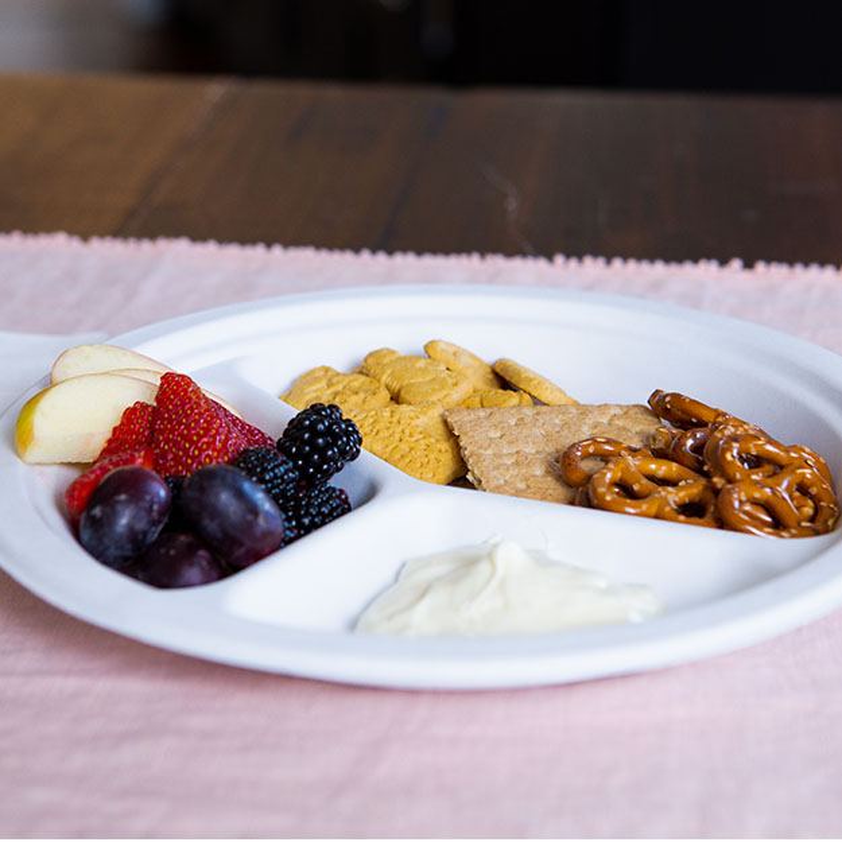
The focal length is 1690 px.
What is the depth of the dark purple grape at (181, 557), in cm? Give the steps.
Edge pixels: (128, 572), (219, 564)
True size ≈ 2.4 cm
Apparent size = √((219 − 128)² + (572 − 564)²) = 91 px
Distance from the camera = focal length × true size / apparent size = 1690 × 2.4 / 91 = 44.6 cm
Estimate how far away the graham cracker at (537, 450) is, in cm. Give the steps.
Edge pixels: (452, 434), (661, 426)
True size ≈ 6.7 cm
Apparent size = √((661 − 452)² + (434 − 426)²) = 209 px
Distance from the camera = focal length × true size / apparent size = 1690 × 6.7 / 209 = 54.2 cm
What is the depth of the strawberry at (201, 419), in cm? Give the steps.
Edge pixels: (151, 439), (269, 439)
True size ≈ 3.4 cm
Apparent size = 269 − 151 = 118 px
Distance from the camera = focal length × true size / apparent size = 1690 × 3.4 / 118 = 48.7 cm
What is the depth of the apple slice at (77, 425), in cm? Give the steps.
Edge pixels: (22, 407), (153, 402)
True size ≈ 3.8 cm
Apparent size = √((153 − 22)² + (407 − 402)²) = 131 px
Distance from the camera = focal length × true size / apparent size = 1690 × 3.8 / 131 = 49.0 cm
